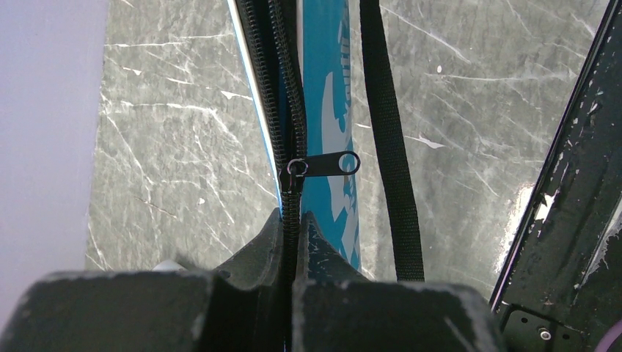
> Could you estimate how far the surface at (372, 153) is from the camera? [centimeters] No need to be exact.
approx. 41 cm
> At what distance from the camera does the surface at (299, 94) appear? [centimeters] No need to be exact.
approx. 12 cm
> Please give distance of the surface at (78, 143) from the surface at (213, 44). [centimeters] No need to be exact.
approx. 33 cm
